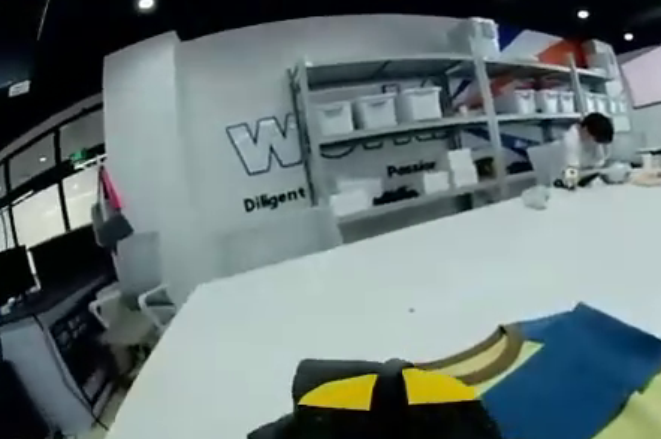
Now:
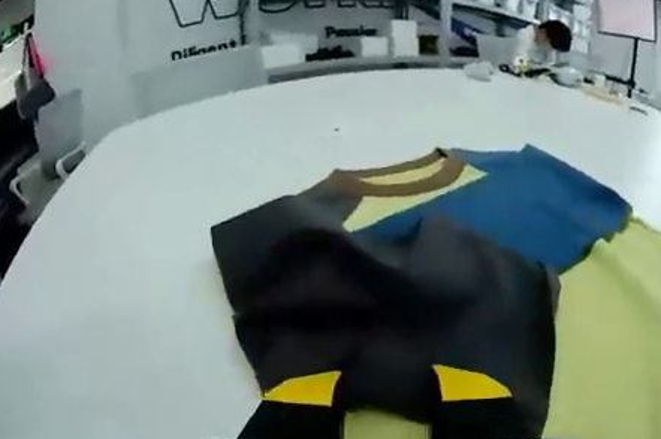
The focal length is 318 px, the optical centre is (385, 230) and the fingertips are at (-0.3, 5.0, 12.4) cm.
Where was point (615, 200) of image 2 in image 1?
[655, 344]
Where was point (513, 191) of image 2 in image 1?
[566, 358]
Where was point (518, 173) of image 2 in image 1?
[570, 338]
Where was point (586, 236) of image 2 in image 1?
[625, 390]
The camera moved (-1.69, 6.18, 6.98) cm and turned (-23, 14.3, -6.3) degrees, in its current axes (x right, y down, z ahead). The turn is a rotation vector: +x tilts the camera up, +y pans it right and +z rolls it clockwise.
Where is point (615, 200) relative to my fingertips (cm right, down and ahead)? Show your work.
Match in image 1: (655, 344)
Lens distortion: too large to triangulate
Depth by eye: about 23.8 cm
Right of the camera: about 21.4 cm
Down from the camera: about -2.8 cm
Offset = (right, down, depth) - fingertips = (21.4, -2.8, 23.8) - (-0.3, 5.0, 12.4) = (21.7, -7.8, 11.4) cm
Between the fingers? no
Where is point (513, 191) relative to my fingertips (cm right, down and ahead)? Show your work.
Match in image 1: (566, 358)
Lens distortion: too large to triangulate
Depth by eye: about 26.7 cm
Right of the camera: about 11.5 cm
Down from the camera: about -3.5 cm
Offset = (right, down, depth) - fingertips = (11.5, -3.5, 26.7) - (-0.3, 5.0, 12.4) = (11.8, -8.5, 14.3) cm
Between the fingers? no
